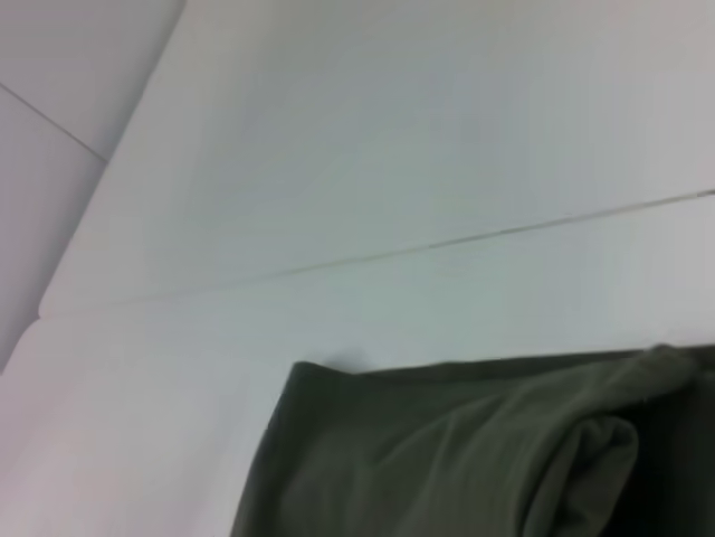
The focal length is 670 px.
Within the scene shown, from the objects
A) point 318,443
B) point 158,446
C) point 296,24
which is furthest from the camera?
point 296,24

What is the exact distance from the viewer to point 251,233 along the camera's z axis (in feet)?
1.829

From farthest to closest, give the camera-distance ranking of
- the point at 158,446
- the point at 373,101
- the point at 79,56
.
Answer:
1. the point at 79,56
2. the point at 373,101
3. the point at 158,446

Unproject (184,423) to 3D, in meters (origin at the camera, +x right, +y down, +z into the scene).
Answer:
(-0.126, 0.107, 0.480)

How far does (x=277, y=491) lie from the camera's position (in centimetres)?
35.8

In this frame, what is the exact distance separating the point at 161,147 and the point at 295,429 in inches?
19.76

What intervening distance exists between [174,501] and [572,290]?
28.6 centimetres

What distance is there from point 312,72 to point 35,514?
446 millimetres

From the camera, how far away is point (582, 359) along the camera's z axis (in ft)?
1.043

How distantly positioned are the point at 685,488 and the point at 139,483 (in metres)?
0.359

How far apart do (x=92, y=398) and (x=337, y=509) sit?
326mm

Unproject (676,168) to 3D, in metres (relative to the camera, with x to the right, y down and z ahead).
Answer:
(0.156, -0.052, 0.342)

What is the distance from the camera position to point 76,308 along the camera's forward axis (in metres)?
0.690

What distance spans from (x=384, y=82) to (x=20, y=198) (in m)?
0.468

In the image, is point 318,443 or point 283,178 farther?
point 283,178

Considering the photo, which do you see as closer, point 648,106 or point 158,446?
point 648,106

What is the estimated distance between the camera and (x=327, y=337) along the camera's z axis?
43.5cm

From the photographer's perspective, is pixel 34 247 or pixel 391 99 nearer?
pixel 391 99

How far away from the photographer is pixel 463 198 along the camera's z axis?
0.425 metres

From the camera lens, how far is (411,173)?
0.469 metres

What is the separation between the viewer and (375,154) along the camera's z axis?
1.665ft

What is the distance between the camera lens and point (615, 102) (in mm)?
390

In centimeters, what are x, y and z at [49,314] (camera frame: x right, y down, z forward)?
(-33.2, 4.6, 72.2)
